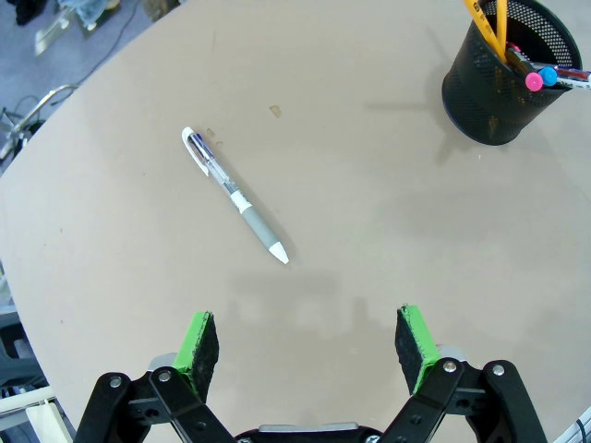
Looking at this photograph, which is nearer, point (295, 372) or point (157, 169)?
point (295, 372)

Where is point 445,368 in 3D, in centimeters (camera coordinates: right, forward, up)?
(4.9, 9.5, -4.6)

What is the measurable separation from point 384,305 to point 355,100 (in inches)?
6.43

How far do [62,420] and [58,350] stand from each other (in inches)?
31.41

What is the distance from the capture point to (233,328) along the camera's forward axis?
0.25m

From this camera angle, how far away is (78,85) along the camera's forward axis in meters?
1.35

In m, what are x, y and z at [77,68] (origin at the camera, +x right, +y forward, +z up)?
(-1.199, 1.418, 0.868)

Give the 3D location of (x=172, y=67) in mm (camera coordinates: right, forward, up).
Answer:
(-120, 287, 155)

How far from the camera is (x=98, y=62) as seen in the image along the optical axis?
139.7 centimetres

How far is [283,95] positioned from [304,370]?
22.1cm

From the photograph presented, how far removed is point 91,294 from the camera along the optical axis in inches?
10.67

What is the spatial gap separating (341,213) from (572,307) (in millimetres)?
220

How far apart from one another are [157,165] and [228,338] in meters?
0.16

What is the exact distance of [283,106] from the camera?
264 mm

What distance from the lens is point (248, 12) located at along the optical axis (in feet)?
0.93

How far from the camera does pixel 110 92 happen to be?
0.29 meters

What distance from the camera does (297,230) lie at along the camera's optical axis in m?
0.25

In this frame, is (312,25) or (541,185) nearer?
(541,185)

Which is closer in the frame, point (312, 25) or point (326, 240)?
point (326, 240)

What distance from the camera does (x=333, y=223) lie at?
9.74 inches

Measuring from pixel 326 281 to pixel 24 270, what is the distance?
333 mm
